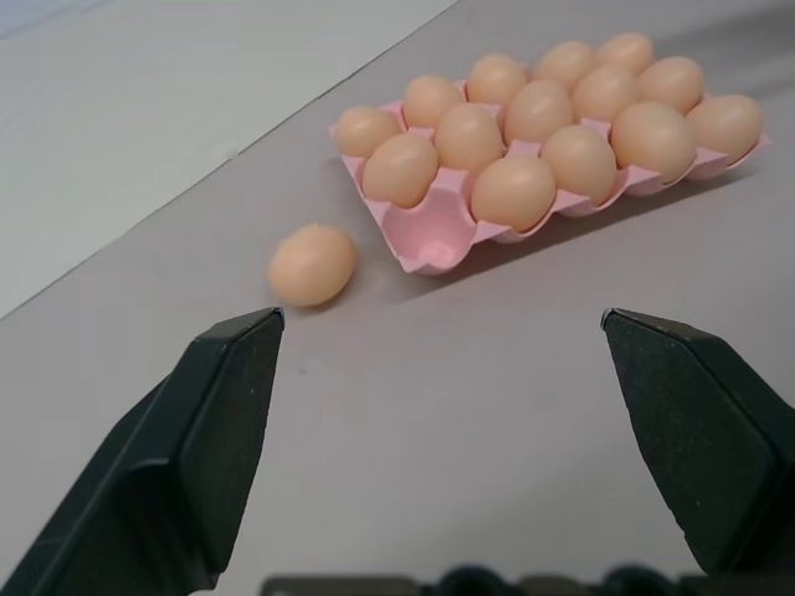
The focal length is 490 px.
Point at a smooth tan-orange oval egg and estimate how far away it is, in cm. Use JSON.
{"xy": [399, 174], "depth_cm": 26.0}
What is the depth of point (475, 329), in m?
0.240
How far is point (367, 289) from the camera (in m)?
0.261
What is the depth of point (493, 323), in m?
0.242
